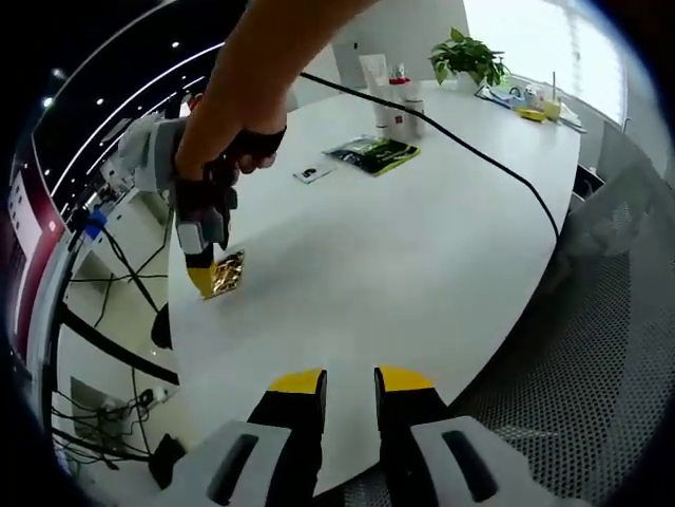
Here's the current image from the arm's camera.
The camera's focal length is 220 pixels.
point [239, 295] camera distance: 0.23 meters
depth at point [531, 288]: 0.16 meters
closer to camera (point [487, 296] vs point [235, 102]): point [235, 102]
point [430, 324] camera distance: 0.17 meters
